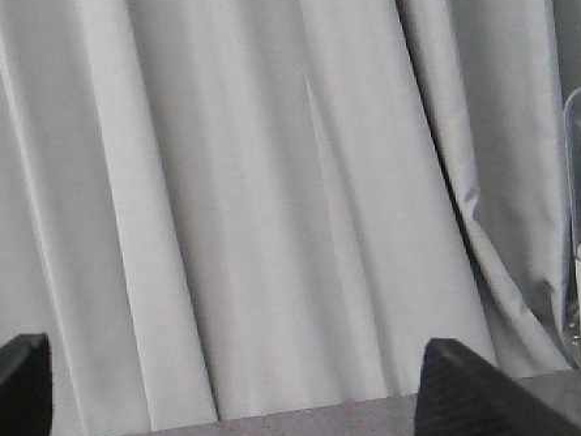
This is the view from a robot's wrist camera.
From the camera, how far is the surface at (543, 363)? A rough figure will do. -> approx. 88 cm
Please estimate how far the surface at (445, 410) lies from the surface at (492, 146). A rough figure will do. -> approx. 80 cm
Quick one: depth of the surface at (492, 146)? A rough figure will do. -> approx. 86 cm
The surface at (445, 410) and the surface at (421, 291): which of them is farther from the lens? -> the surface at (421, 291)
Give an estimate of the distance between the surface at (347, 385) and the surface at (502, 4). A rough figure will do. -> approx. 53 cm
